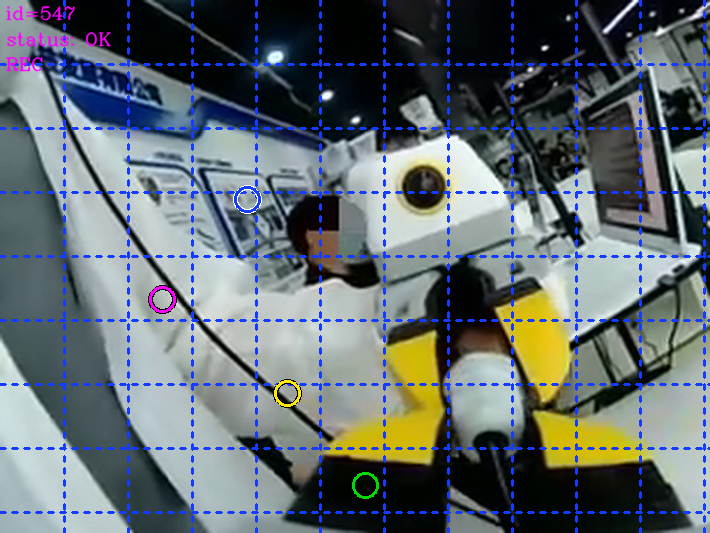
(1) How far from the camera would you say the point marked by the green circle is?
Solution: approx. 8.3 cm
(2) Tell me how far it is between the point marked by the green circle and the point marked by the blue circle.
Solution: approx. 313.1 cm
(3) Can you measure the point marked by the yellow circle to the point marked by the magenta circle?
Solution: approx. 11.6 cm
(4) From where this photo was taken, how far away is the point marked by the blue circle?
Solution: approx. 310.0 cm
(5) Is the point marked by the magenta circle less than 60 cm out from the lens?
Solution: yep
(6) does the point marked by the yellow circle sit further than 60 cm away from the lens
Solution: nope
